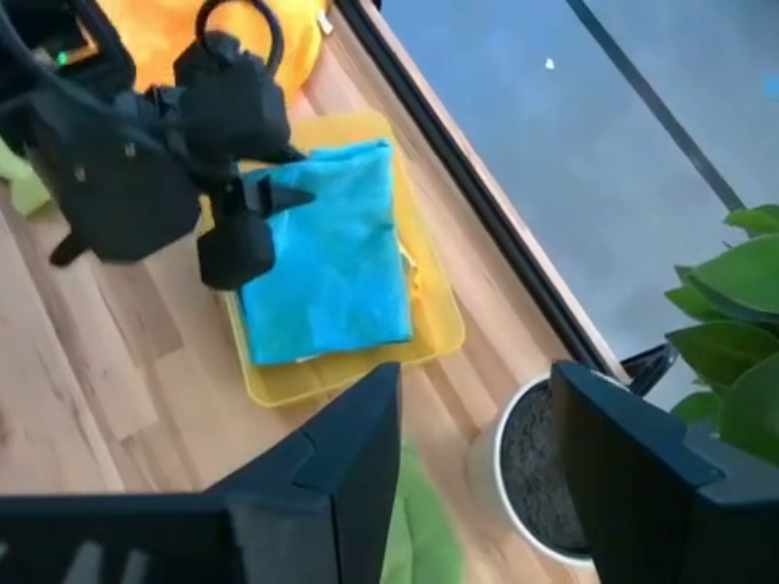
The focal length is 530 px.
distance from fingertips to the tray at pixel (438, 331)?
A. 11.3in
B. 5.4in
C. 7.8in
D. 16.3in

D. 16.3in

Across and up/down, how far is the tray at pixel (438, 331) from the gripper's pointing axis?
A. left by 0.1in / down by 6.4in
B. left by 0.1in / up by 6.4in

A. left by 0.1in / down by 6.4in

